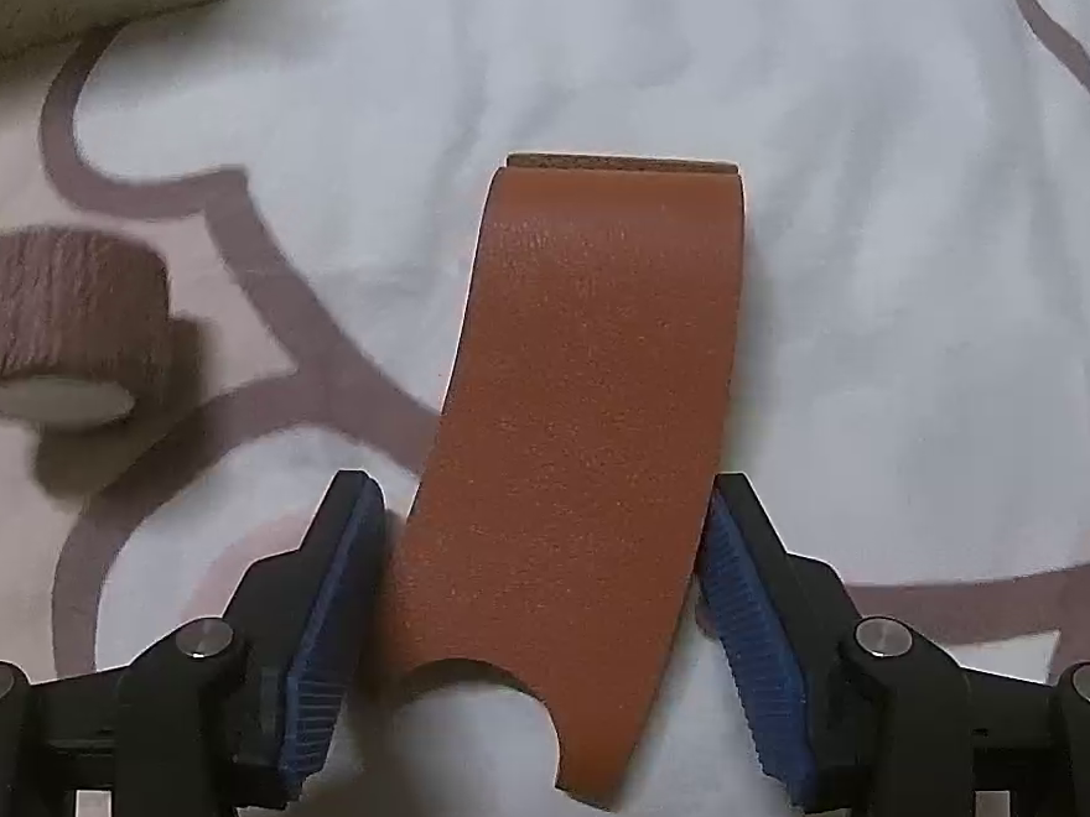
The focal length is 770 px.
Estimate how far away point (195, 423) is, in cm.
13.3
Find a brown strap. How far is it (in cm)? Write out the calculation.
Position in the image: (548, 542)
Edges: (439, 424), (708, 495)
Size in pixels = sqrt((708 - 439)**2 + (495 - 424)**2) = 278 px
True size ~ 4.2 cm
Distance from the camera = focal length * true size / size in pixels = 770 * 4.2 / 278 = 11.6 cm
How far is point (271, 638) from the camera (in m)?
0.079
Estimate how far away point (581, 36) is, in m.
0.173
